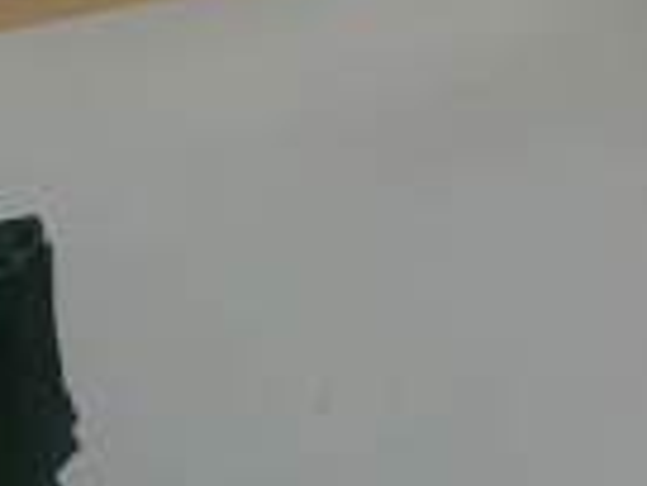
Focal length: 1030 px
Ranking pixel (444,45) and pixel (340,150) by depth, the farther comes out as pixel (444,45).
Between pixel (340,150) and pixel (444,45), the distance is 7 cm.
From the viewpoint of this photo, pixel (406,78) is 35 cm away.
The distance between the camera and pixel (278,202) comes out to 30 cm.
Pixel (454,212) sits 29 cm from the camera.
Given pixel (92,374) and pixel (587,150), the farther one from the lens is pixel (587,150).
The straight-line distance between pixel (587,150) and pixel (278,202) is 9 cm.
The direct distance between pixel (92,374) and pixel (454,212) works out to 10 cm.
